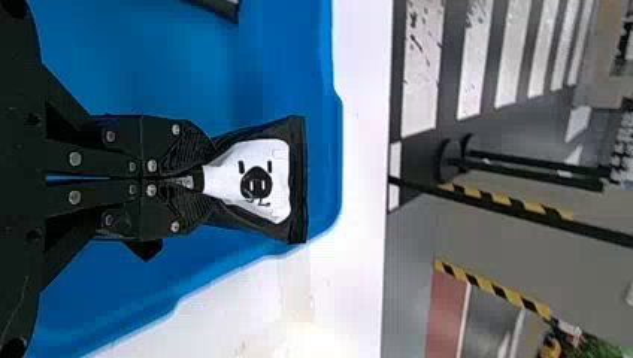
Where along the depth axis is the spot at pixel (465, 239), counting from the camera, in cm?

236.9

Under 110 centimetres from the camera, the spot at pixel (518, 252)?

No

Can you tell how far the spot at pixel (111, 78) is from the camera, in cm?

21.6

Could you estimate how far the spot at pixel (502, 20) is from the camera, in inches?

99.8

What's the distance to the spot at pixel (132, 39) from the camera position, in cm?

22.1

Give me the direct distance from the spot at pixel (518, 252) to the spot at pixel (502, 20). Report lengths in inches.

71.0

